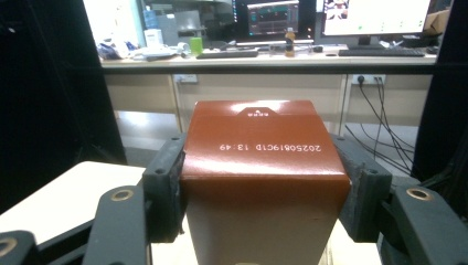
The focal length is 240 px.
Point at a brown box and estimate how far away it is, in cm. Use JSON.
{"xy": [265, 180], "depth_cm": 6.7}
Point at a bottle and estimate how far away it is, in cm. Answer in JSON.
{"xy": [289, 35], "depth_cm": 151.8}
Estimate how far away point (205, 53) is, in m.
1.759
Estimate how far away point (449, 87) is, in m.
1.001
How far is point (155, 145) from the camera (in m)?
2.163
